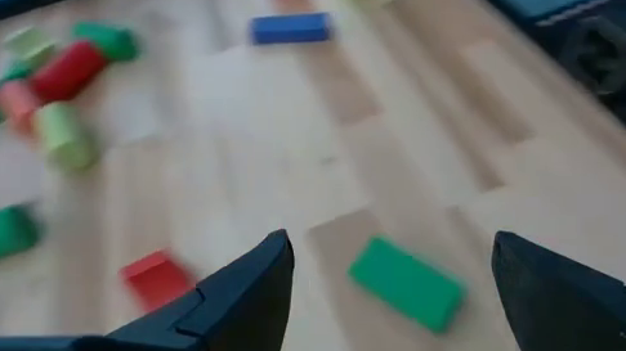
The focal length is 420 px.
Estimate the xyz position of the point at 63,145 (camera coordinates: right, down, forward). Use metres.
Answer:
(-0.188, -0.022, 0.336)

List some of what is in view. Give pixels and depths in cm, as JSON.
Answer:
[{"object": "green block", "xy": [407, 283], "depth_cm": 22.6}]

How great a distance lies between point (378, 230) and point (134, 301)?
16.0 cm

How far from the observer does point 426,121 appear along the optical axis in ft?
1.013

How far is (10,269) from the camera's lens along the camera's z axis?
1.015 ft

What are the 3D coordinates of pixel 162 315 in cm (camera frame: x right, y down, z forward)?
(-2.3, 2.2, 6.6)

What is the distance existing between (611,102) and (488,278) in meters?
0.161

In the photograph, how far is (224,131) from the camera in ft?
1.142

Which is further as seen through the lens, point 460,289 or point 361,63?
point 361,63

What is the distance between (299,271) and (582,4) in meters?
1.815

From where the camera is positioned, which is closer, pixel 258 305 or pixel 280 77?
pixel 258 305

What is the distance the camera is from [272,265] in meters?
0.087

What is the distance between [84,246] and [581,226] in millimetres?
331

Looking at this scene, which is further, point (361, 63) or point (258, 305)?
point (361, 63)

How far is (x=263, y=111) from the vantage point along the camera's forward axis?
1.156ft

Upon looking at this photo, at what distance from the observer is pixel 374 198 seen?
279 millimetres

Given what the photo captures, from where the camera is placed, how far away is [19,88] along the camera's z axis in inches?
15.55

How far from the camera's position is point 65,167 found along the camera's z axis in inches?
13.58
